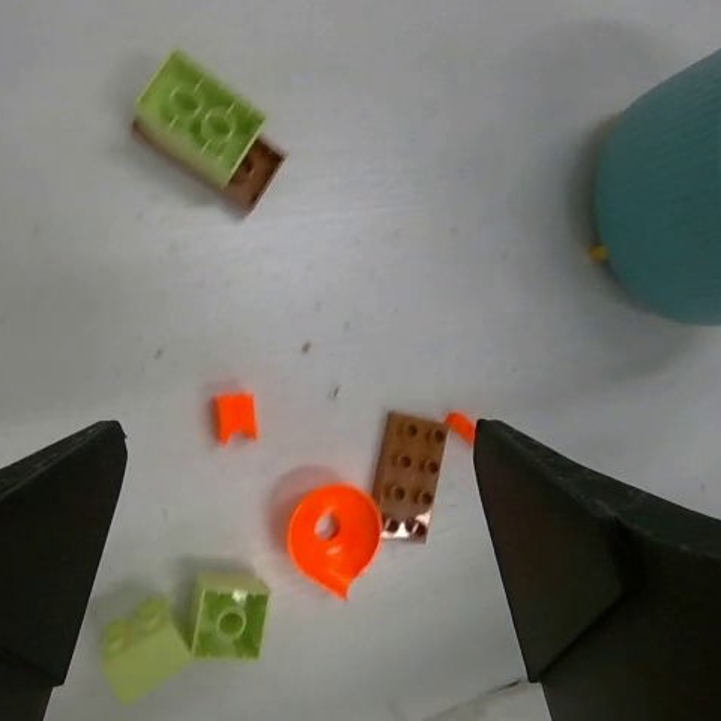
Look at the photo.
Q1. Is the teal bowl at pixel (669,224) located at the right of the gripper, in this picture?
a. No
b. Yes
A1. b. Yes

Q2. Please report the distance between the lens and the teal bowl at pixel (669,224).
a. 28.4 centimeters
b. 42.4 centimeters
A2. a. 28.4 centimeters

